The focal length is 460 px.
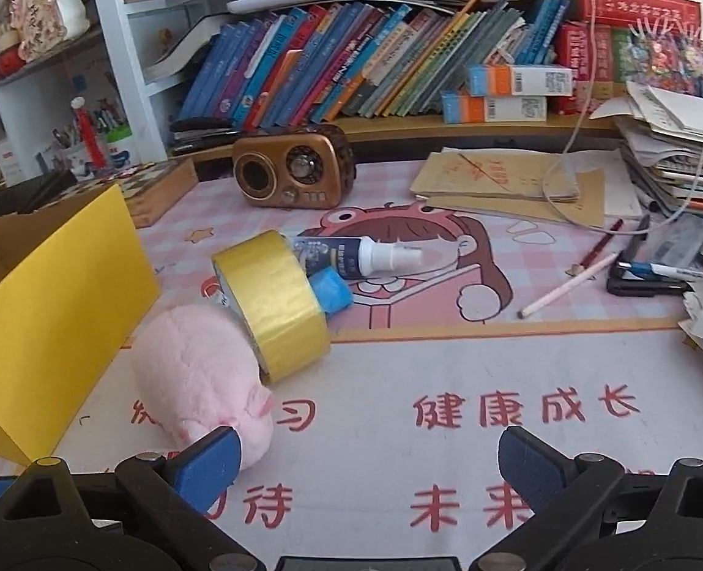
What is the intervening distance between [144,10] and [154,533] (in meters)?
0.78

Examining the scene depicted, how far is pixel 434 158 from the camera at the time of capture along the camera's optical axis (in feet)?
1.84

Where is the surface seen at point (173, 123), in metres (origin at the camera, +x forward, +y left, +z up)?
(0.691, 0.297, 0.275)

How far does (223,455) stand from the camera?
118 millimetres

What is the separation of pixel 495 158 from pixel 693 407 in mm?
398

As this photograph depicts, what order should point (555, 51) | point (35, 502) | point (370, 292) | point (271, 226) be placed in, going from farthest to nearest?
point (555, 51), point (271, 226), point (370, 292), point (35, 502)

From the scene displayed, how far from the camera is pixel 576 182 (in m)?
0.46

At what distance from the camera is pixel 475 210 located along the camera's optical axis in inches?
17.71

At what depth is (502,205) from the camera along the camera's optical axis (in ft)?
1.46

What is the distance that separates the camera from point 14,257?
0.43 meters

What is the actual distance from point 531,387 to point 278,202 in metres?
0.36

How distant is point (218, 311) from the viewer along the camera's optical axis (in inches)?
10.06

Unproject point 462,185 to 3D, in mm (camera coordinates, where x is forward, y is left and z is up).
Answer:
(486, -121, 111)

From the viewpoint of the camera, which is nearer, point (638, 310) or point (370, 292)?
point (638, 310)

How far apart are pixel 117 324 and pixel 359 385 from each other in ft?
0.72

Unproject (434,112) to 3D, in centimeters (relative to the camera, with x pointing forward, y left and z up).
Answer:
(65.0, -12.2, 26.4)

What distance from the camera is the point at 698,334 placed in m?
0.23

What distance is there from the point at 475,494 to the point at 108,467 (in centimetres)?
22.7

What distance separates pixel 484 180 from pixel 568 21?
0.32 meters

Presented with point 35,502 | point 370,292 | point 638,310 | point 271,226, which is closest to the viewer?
point 35,502

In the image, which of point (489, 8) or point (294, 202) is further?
point (489, 8)

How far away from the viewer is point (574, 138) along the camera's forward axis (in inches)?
21.58

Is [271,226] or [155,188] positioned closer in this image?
[271,226]
